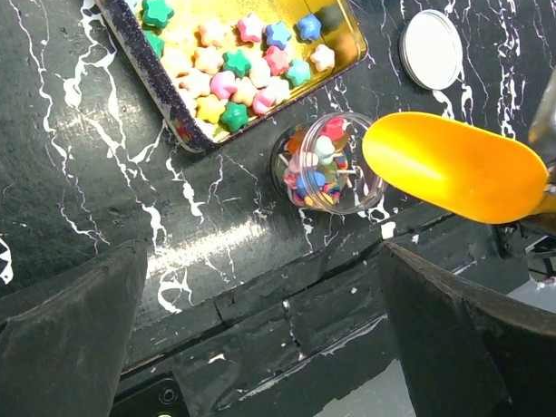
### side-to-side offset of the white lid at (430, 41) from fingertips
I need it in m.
Probably 0.182 meters right.

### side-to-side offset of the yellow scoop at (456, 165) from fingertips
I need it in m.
Probably 0.141 meters right.

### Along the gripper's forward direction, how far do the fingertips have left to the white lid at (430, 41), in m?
About 0.330 meters.

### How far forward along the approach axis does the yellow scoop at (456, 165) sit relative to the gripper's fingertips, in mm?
Estimated 121 millimeters.

